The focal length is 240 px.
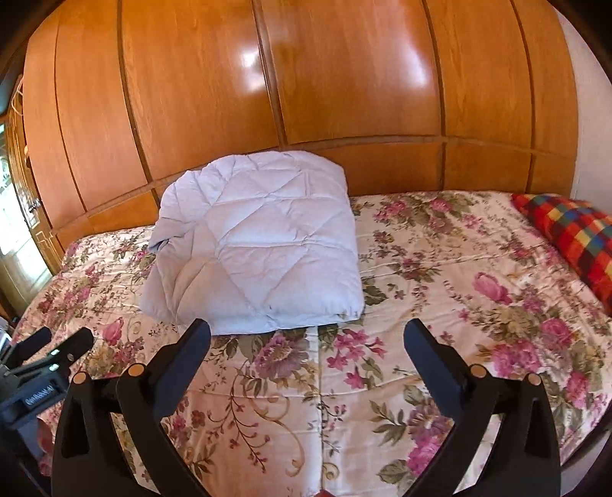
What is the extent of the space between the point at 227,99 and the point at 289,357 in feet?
1.759

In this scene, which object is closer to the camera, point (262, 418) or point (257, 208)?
point (262, 418)

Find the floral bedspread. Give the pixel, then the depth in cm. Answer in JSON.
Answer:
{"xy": [458, 306], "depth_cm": 24.4}

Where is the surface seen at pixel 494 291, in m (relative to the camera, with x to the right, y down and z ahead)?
(0.258, 0.049, 0.244)

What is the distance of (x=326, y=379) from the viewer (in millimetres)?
209

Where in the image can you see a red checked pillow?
(570, 236)

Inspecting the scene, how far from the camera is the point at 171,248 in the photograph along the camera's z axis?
276 mm

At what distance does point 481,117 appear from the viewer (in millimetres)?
410

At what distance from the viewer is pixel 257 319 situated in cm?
24.3

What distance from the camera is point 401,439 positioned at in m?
0.141

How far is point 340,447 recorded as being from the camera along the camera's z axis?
0.481 ft

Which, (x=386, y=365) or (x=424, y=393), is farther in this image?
(x=386, y=365)

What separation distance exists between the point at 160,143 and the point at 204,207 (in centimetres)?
37.3

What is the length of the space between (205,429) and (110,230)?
0.811 meters

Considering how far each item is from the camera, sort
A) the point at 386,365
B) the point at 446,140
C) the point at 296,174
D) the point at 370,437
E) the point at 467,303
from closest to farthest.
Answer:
the point at 370,437
the point at 386,365
the point at 467,303
the point at 296,174
the point at 446,140

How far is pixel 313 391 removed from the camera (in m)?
0.199

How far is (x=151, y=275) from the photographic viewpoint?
254mm

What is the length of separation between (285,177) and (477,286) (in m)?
0.324

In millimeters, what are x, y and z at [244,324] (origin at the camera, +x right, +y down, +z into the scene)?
(-69, 75, 248)
